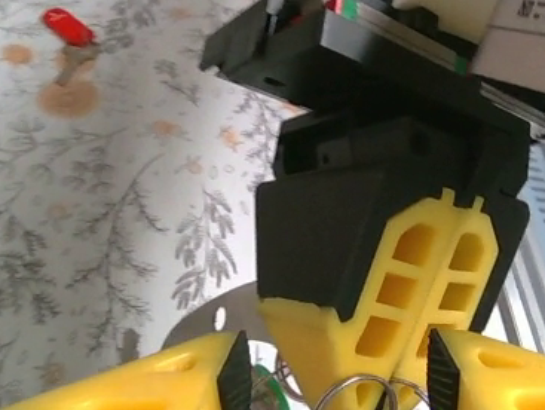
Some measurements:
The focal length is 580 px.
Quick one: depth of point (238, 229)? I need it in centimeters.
It's about 37.1cm away.

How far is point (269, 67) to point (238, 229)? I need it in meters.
Somewhere around 0.244m.

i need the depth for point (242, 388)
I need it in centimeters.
Approximately 9.3cm.

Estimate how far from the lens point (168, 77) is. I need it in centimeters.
It's roughly 44.1cm from the lens.

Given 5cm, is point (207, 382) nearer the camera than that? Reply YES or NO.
NO.

